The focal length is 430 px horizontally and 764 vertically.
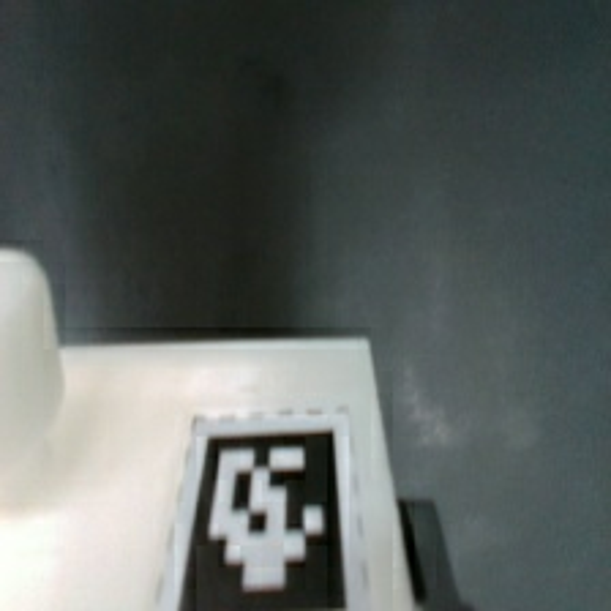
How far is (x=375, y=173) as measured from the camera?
12.8cm

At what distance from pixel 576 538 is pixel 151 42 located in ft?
0.564

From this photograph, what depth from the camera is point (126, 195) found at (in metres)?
0.130

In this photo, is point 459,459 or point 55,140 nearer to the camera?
point 55,140

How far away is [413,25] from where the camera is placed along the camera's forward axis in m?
0.118

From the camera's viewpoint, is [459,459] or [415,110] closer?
[415,110]

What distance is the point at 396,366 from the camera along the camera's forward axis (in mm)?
143

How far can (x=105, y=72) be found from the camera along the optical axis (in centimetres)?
12.2

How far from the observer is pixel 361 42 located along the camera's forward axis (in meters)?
0.119

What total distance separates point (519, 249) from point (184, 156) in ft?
0.337

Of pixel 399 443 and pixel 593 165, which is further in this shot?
pixel 399 443

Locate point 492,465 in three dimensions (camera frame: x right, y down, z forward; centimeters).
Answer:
(6.4, 3.2, 15.1)

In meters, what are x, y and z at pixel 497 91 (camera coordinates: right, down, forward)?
(0.053, -0.033, 0.122)

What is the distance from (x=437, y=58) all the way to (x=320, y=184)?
0.038m

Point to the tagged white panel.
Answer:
[165,410]

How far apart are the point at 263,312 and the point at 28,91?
7.6cm

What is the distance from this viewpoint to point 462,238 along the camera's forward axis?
0.434ft

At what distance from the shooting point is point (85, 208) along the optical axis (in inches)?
5.16
